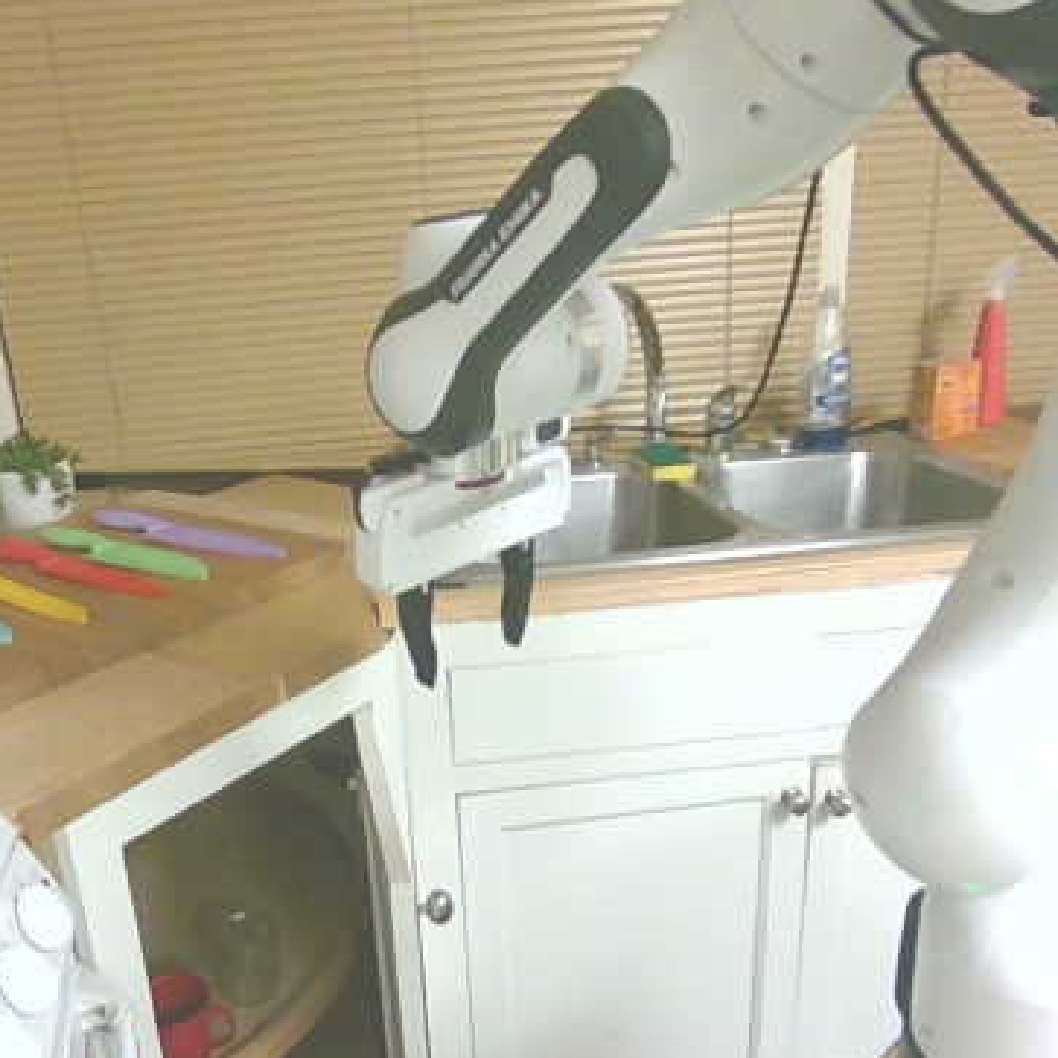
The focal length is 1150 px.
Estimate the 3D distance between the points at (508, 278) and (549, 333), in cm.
8.9
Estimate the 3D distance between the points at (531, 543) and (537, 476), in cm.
5.7
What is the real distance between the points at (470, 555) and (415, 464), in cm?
8.9
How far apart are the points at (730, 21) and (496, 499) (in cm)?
40.8
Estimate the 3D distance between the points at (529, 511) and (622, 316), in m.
0.205
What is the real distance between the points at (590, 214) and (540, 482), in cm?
34.6
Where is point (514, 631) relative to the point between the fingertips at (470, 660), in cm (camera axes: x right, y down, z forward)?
3.7, -2.4, 0.8
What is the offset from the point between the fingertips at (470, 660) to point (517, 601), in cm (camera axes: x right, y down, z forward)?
3.8, -4.8, -0.5
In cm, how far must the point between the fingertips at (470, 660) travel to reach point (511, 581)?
7.3
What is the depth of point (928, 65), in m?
0.515
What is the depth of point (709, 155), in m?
0.548
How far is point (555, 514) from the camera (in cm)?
92.4
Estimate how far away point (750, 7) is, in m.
0.509
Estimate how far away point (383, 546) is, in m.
0.821
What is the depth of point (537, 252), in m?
0.600
